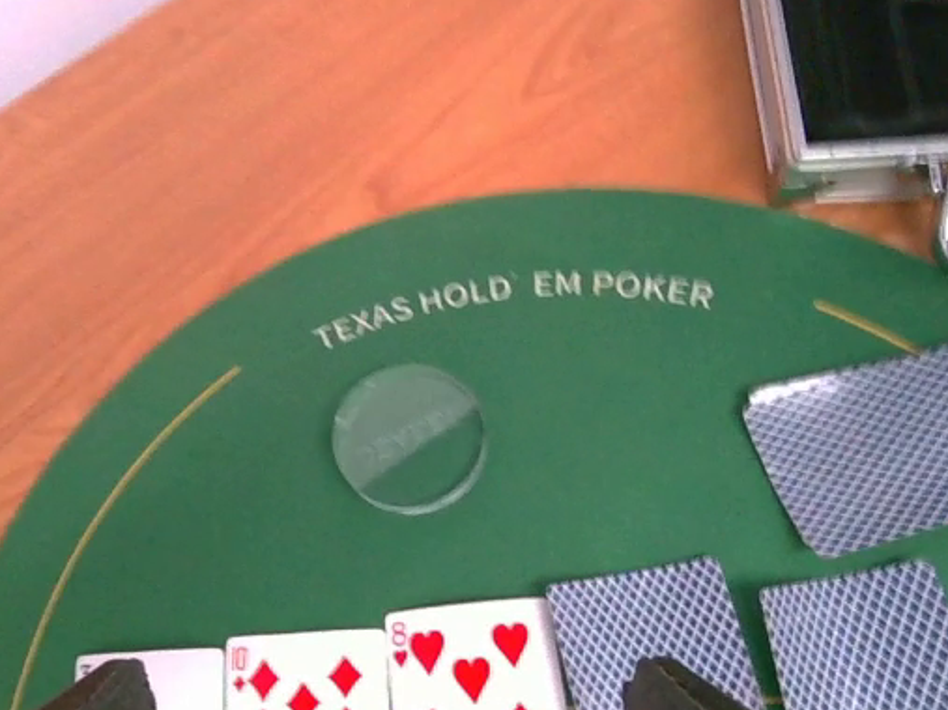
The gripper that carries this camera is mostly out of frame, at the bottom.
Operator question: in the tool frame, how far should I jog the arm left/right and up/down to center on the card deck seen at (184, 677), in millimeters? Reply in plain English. It's 75 millimeters to the left and 126 millimeters down.
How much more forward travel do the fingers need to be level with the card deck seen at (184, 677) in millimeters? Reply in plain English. The card deck seen at (184, 677): 139 millimeters.
